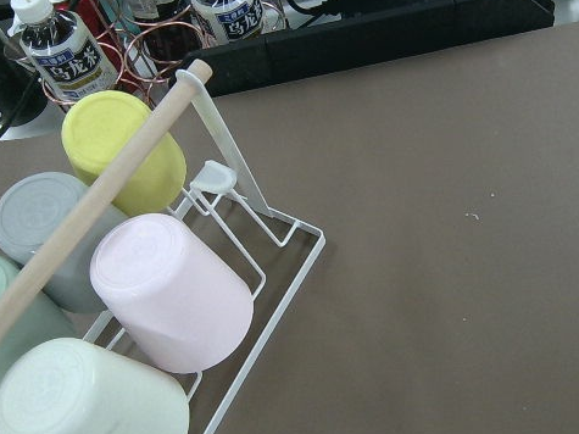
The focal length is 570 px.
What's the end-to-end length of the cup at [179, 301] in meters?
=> Somewhere around 0.100 m.
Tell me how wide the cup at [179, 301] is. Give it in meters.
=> I'd put it at 0.063 m.
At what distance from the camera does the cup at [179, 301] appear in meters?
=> Estimated at 0.307 m.
